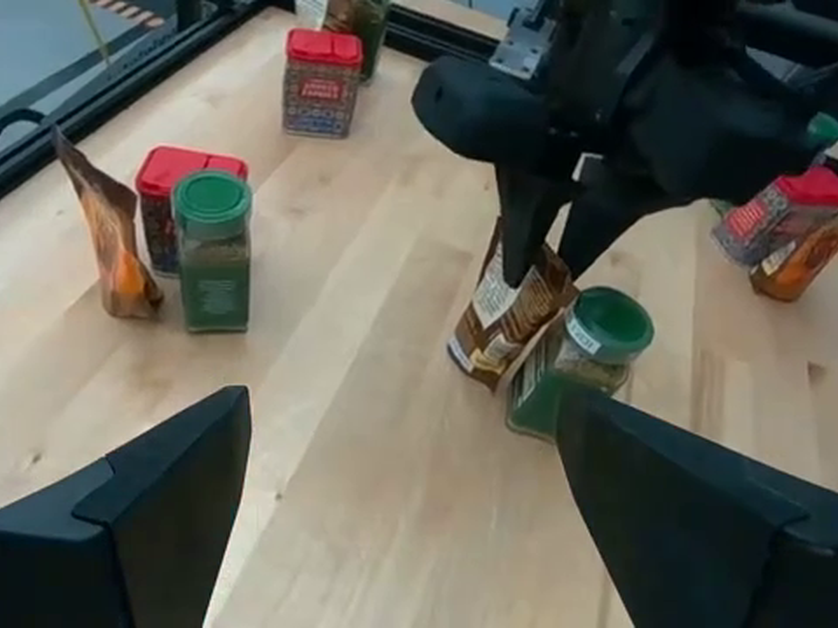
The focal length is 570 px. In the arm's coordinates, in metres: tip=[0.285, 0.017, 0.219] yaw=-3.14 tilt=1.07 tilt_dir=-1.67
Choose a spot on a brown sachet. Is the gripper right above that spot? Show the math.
Brown sachet: at (507, 314)
Spot straight below the gripper: below the image
Gap right in the image ≈ 0.116 m
Gap up in the image ≈ 0.173 m
Image right, in the arm's axes = (cos(yaw), sin(yaw)) = (cos(-3.14), sin(-3.14)) = (-1.000, -0.002)
Image up, in the arm's axes = (-sin(yaw), cos(yaw)) = (0.002, -1.000)
Move = gap right × image right + gap up × image up = 0.116 × (-1.000, -0.002) + 0.173 × (0.002, -1.000) = (-0.116, -0.173) m
Target = tip + move = (0.285, 0.017) + (-0.116, -0.173) = (0.169, -0.156) m
Length of the move = √((-0.116)² + (-0.173)²) = 0.208 m
Lined up (within 0.02 m)? 0.208 ≥ 0.02, so no
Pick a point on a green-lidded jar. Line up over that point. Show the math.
Green-lidded jar: at (212, 194)
Spot straight below the gripper: below the image
Gap right in the image ≈ -0.067 m
Gap up in the image ≈ 0.200 m
Image right, in the arm's axes = (cos(yaw), sin(yaw)) = (cos(-3.14), sin(-3.14)) = (-1.000, -0.002)
Image up, in the arm's axes = (-sin(yaw), cos(yaw)) = (0.002, -1.000)
Move = gap right × image right + gap up × image up = -0.067 × (-1.000, -0.002) + 0.200 × (0.002, -1.000) = (0.067, -0.200) m
Target = tip + move = (0.285, 0.017) + (0.067, -0.200) = (0.352, -0.183) m
Length of the move = √(0.067² + (-0.200)²) = 0.211 m
Lined up to begin with (within 0.02 m)? 0.211 ≥ 0.02, so no
